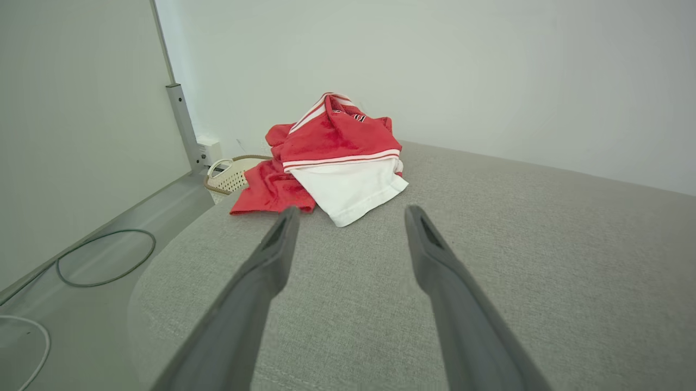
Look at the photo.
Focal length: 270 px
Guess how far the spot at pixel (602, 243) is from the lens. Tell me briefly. Estimated at 27.5cm.
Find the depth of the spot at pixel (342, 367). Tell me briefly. Close to 20.0cm.
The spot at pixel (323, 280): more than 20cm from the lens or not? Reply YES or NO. YES
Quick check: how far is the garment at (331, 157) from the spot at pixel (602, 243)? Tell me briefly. Approximately 32.8cm.
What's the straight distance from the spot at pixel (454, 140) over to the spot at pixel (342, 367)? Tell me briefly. Approximately 58.9cm.
